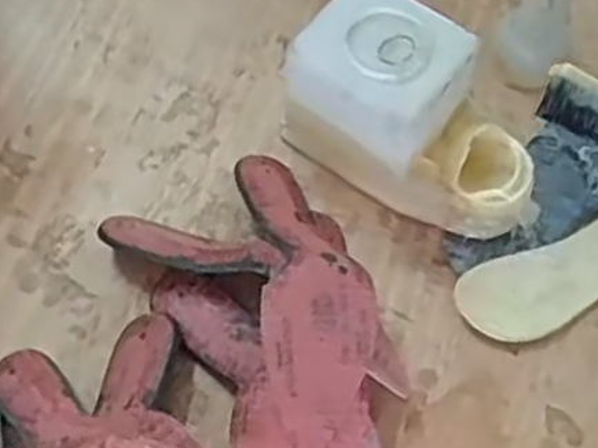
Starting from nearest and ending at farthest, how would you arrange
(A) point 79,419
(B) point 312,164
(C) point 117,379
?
(A) point 79,419 < (C) point 117,379 < (B) point 312,164

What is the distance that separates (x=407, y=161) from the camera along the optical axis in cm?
69.6

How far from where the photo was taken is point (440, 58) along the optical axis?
669mm

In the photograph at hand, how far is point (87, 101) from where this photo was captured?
31.32 inches

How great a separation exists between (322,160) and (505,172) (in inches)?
5.90

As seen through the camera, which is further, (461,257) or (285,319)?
(461,257)

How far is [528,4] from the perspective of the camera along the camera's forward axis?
0.732m

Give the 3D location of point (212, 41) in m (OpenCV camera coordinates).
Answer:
(-0.078, -0.164, 0.825)

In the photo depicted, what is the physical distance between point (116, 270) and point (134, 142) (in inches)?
4.64

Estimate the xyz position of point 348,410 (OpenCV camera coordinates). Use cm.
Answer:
(3.4, 12.5, 62.6)

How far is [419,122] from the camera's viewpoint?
0.668m

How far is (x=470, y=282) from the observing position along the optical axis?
0.709 meters

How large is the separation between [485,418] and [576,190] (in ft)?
0.678

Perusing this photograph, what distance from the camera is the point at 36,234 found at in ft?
2.418

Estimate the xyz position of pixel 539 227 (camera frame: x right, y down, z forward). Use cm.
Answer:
(19.8, 0.3, 75.2)

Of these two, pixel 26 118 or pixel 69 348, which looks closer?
pixel 69 348

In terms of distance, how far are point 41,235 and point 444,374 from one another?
33.1cm

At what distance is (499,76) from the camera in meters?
0.815

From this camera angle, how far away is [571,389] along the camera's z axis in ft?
2.265

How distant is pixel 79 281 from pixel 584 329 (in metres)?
0.393

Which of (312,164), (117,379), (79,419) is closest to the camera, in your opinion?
(79,419)

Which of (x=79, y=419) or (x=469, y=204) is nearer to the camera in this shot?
(x=79, y=419)

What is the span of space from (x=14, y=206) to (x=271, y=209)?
0.211m
